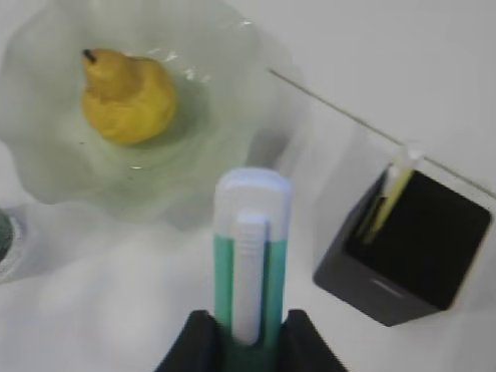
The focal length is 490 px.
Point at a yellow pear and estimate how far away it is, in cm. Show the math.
Position in the image: (128, 95)
Opposite edges: (82, 95), (176, 99)
Apparent size = sqrt((176 - 82)**2 + (99 - 95)**2) = 94 px
Real size ~ 7.1 cm
Depth = focal length * real size / apparent size = 490 * 7.1 / 94 = 37.0 cm
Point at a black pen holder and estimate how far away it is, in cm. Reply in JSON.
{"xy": [408, 251], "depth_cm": 32.3}
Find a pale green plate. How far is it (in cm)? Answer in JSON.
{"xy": [26, 150], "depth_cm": 38.1}
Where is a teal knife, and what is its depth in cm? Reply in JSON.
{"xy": [250, 261], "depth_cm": 10.3}
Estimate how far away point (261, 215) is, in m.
0.101
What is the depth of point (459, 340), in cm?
39.0
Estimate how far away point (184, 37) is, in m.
0.438
